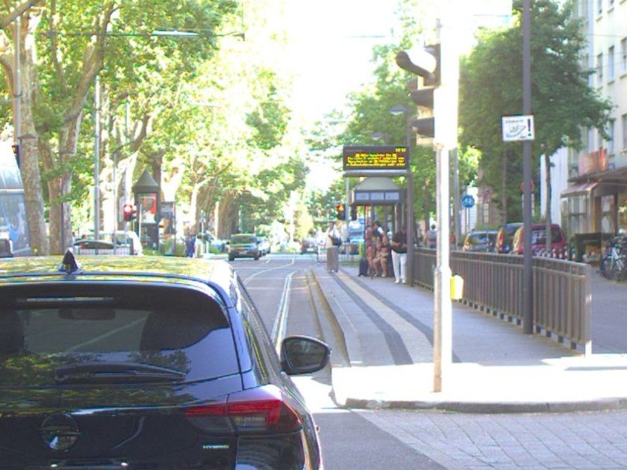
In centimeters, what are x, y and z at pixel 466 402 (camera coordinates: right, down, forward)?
(127, 138, 2209)

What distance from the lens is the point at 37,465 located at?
8.05m

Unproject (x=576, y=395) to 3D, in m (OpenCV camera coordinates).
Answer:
(2.22, 1.34, 22.54)

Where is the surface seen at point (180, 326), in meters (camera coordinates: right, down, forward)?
(-0.43, 0.29, 8.52)

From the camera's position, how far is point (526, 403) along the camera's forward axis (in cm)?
2190

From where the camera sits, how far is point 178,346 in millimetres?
8361

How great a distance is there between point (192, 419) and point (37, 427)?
18.6 inches

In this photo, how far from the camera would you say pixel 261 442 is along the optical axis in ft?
27.1

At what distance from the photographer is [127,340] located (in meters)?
8.41

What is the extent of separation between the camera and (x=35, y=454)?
8.08 meters

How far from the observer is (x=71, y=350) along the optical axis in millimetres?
8396

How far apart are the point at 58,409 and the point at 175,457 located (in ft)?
1.37

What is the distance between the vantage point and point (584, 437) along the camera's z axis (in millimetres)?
19475

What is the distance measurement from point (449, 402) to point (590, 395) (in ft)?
4.07

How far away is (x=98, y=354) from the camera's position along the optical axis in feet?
27.1
